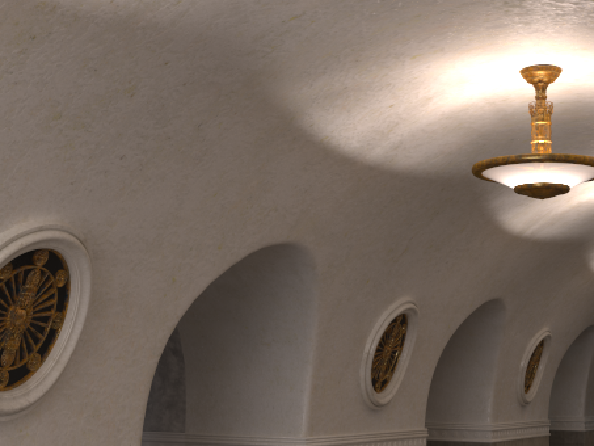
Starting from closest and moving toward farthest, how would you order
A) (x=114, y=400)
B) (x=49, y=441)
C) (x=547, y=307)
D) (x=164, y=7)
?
(x=164, y=7), (x=49, y=441), (x=114, y=400), (x=547, y=307)

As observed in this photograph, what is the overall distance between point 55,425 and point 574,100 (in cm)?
475

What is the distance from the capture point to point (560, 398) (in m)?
21.7

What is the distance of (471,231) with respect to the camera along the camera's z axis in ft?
40.7

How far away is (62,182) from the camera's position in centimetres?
687

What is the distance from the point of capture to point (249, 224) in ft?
29.0

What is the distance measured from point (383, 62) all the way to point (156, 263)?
209cm

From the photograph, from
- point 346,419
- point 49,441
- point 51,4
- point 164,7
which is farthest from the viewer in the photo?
point 346,419

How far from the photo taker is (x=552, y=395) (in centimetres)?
2182

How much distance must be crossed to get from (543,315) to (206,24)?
11667mm

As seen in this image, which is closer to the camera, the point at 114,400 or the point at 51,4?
the point at 51,4

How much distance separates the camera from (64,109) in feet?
21.2

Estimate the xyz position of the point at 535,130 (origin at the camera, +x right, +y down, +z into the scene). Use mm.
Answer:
(1724, -668, 8313)

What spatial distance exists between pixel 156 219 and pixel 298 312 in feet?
10.3

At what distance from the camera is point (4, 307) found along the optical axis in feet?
24.6

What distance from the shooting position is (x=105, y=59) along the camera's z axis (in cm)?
635

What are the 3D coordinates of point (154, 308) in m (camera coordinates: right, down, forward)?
(-1.01, 0.61, 8.31)

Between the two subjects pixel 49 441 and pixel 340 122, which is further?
pixel 340 122

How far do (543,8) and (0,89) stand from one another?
128 inches

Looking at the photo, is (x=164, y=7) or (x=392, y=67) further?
(x=392, y=67)

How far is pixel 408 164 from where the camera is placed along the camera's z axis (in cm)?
991

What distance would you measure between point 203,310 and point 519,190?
154 inches

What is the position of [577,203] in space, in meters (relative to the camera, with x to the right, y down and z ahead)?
(3.27, -0.22, 13.41)
